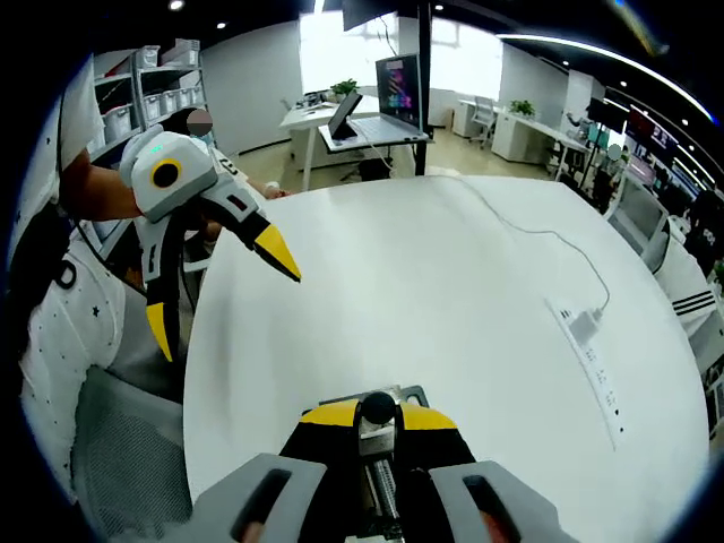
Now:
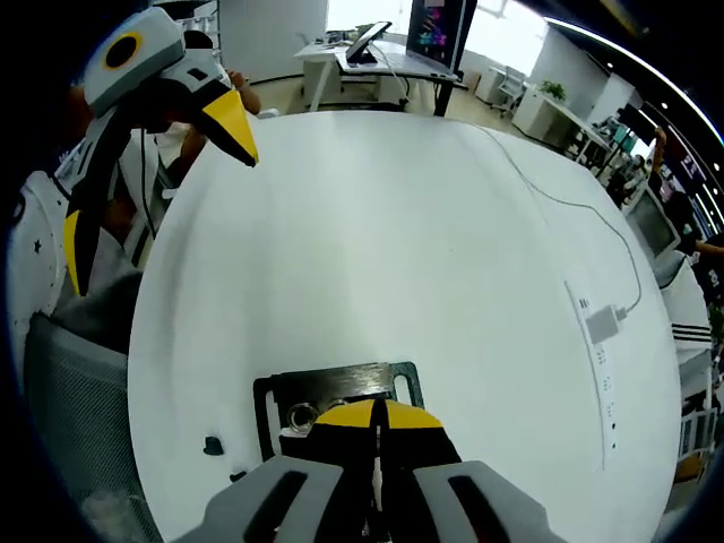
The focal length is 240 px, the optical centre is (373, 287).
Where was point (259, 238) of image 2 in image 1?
[290, 307]
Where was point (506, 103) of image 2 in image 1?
[482, 133]
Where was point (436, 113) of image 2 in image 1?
[417, 170]
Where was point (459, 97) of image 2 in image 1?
[439, 136]
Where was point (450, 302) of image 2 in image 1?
[444, 337]
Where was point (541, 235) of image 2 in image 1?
[518, 265]
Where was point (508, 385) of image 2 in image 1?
[501, 392]
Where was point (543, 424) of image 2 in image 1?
[541, 419]
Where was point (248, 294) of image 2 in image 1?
[288, 351]
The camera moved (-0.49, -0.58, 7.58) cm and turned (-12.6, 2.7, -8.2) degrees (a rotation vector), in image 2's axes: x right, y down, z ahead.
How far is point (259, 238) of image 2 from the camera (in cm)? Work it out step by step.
In image 1: (290, 307)
Lens distortion: too large to triangulate
Depth ≈ 24.1 cm
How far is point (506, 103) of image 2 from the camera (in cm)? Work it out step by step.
In image 1: (482, 133)
Lens distortion: too large to triangulate
Depth ≈ 250.0 cm
